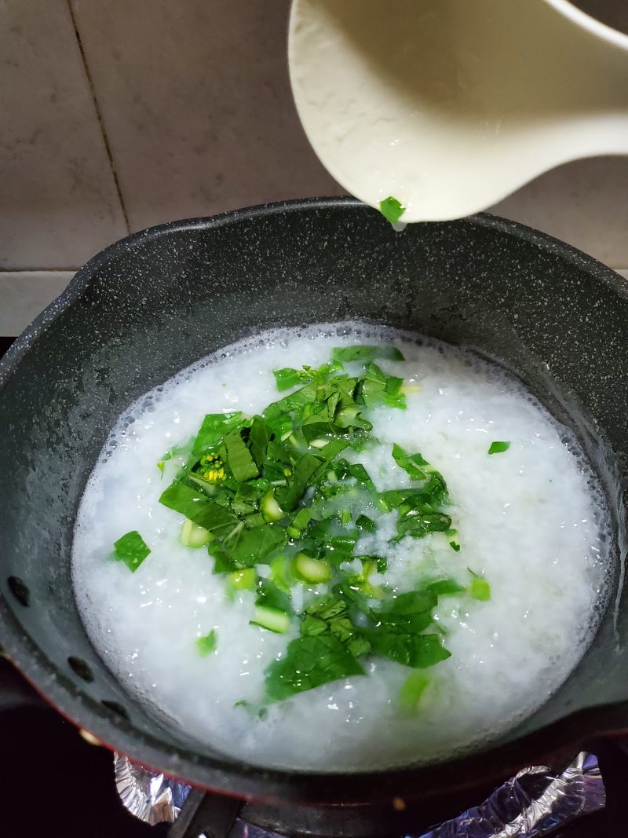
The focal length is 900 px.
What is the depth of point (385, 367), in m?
0.394
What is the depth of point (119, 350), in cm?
36.2
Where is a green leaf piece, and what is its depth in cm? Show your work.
Position in the image: (310, 666)
Endpoints: (265, 682), (350, 652)
Span in pixels = √((350 − 265)² + (682 − 652)²) = 90 px
Actual span ≈ 3.0 cm
Depth = focal length × actual span ÷ span in pixels = 900 × 3.0 ÷ 90 = 30.0 cm
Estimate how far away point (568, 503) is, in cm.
34.9
